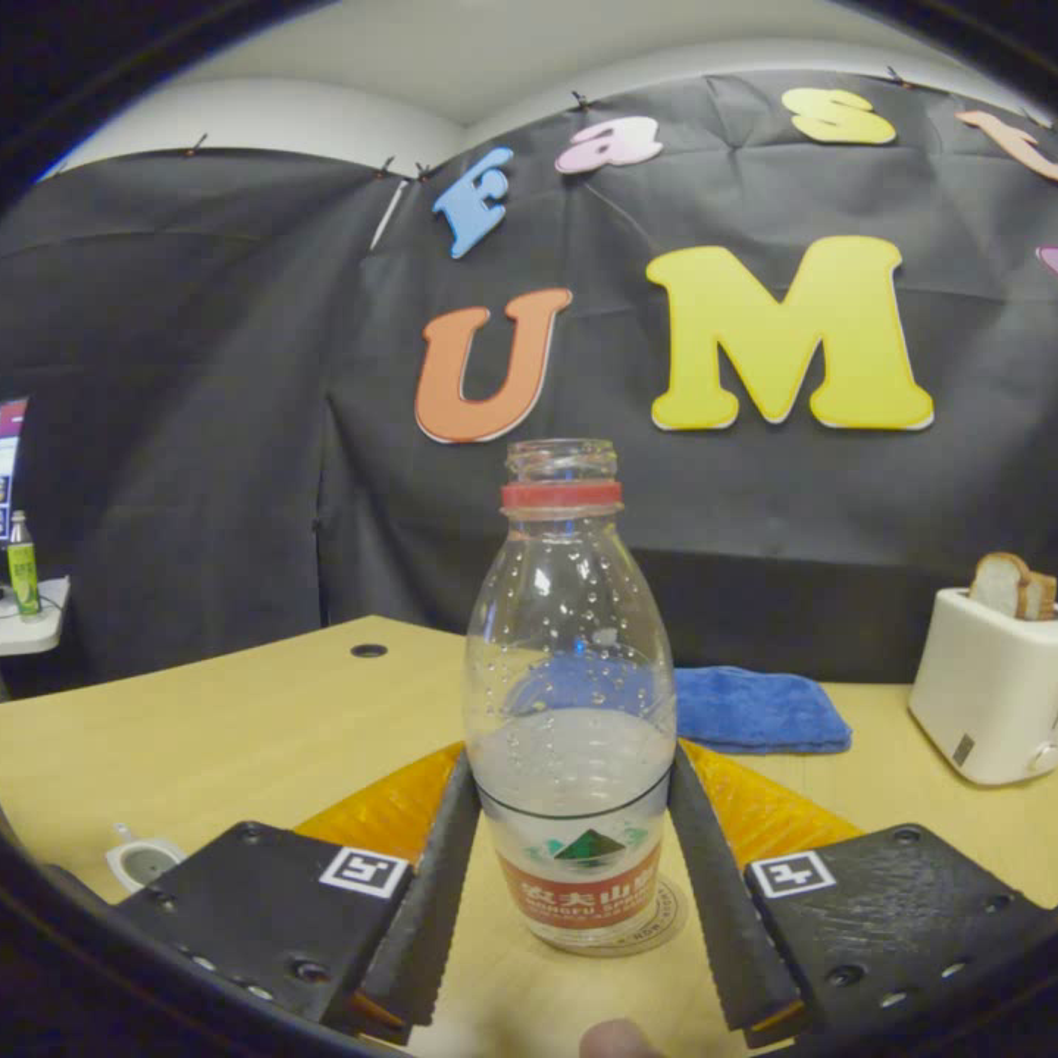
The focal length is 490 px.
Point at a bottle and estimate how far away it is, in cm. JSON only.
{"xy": [567, 641], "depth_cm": 11.2}
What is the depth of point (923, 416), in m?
0.44
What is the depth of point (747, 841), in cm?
8.6
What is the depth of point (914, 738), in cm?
36.5
